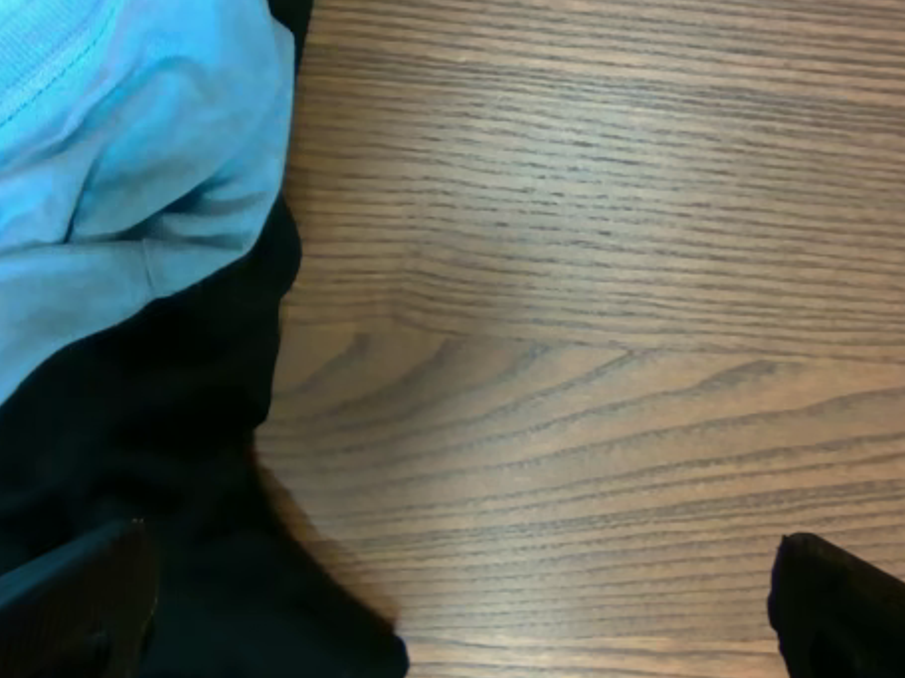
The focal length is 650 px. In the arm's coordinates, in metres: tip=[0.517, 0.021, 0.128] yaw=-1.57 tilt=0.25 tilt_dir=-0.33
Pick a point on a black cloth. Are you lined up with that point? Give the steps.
Black cloth: at (118, 442)
Spot straight below the gripper: (433, 344)
Error right in the image ≈ -0.097 m
Error up in the image ≈ -0.024 m
Image right, in the arm's axes = (cos(yaw), sin(yaw)) = (cos(-1.57), sin(-1.57)) = (0.001, -1.000)
Image up, in the arm's axes = (-sin(yaw), cos(yaw)) = (1.000, 0.001)
Move = error right × image right + error up × image up = -0.097 × (0.001, -1.000) + (-0.024) × (1.000, 0.001) = (-0.024, 0.097) m
New position = tip + move = (0.517, 0.021) + (-0.024, 0.097) = (0.493, 0.118) m
Length of the move = √((-0.024)² + 0.097²) = 0.100 m
Lined up (within 0.02 m)? 0.100 ≥ 0.02, so no
